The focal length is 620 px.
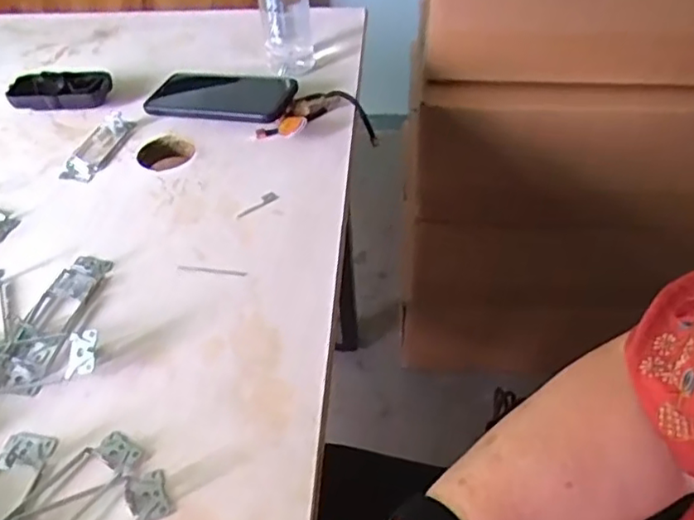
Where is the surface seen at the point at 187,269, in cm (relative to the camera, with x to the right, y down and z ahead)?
(-13.4, 0.8, 52.2)

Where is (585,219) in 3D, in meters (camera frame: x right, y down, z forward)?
(0.337, -0.057, 0.876)

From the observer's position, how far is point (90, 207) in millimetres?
584

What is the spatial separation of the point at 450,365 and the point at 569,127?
518mm

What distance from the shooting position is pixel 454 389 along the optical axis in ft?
3.897

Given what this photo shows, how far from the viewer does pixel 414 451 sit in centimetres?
115.9

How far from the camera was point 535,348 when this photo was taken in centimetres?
109.4

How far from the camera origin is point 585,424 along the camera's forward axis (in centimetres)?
34.4

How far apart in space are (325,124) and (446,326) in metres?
0.532

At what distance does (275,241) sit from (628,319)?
0.762m

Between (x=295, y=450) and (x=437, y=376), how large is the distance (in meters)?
0.814

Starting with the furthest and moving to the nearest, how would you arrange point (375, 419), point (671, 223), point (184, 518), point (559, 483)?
1. point (375, 419)
2. point (671, 223)
3. point (184, 518)
4. point (559, 483)

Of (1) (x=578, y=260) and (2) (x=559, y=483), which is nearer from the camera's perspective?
(2) (x=559, y=483)

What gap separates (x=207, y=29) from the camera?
2.712 feet

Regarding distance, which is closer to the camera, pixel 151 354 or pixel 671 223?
pixel 151 354

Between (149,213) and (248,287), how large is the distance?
0.465 feet

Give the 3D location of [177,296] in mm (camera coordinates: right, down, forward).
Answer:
(-137, 29, 501)

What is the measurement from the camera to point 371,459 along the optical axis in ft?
1.997

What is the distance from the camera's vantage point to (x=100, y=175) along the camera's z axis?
615mm

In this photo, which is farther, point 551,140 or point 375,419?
point 375,419

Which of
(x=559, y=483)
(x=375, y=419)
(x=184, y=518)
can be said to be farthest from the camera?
(x=375, y=419)

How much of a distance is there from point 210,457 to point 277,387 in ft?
0.214

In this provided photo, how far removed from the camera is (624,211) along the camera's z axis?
2.886 feet
